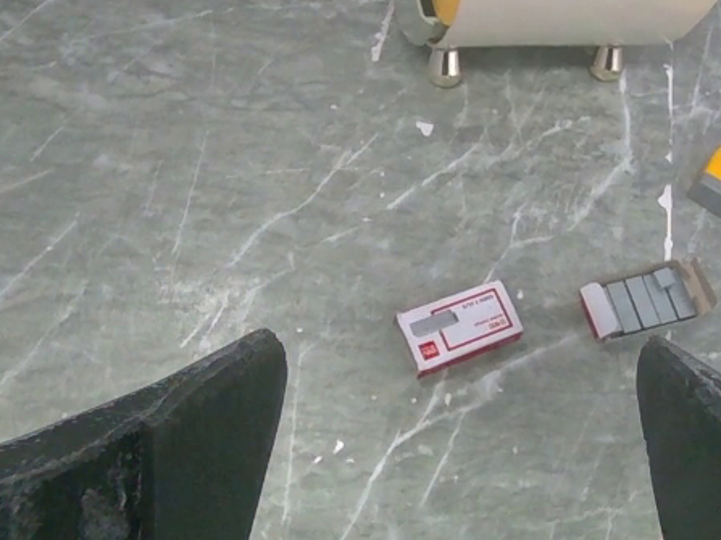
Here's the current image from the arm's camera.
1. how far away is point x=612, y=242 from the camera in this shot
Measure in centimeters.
Approx. 45.2 centimeters.
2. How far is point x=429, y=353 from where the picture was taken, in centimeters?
Approx. 40.3 centimeters.
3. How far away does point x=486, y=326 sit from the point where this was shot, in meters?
Approx. 0.409 meters.
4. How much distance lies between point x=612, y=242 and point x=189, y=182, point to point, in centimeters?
Approx. 27.7 centimeters.
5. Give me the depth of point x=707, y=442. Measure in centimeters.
Approx. 9.5 centimeters.
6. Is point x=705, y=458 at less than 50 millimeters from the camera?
Nope.
